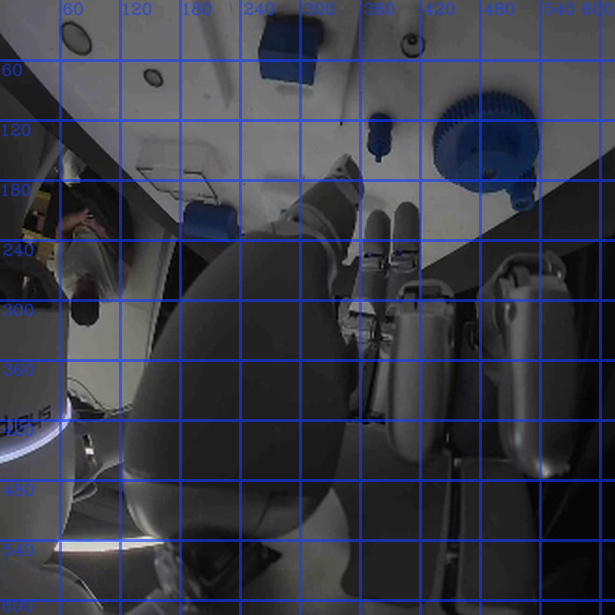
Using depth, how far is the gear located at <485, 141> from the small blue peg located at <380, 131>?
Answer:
About 5.2 cm.
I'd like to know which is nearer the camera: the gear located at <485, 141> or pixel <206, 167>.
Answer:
The gear located at <485, 141>.
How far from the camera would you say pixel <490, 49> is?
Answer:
About 6.2 cm.
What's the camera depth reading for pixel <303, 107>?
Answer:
About 11.0 cm.
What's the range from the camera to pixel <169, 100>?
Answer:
About 11.3 cm.
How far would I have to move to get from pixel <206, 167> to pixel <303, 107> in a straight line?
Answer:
About 9.1 cm.
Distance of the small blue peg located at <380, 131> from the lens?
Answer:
About 11.2 cm.
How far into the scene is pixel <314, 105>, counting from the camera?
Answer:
About 10.8 cm.
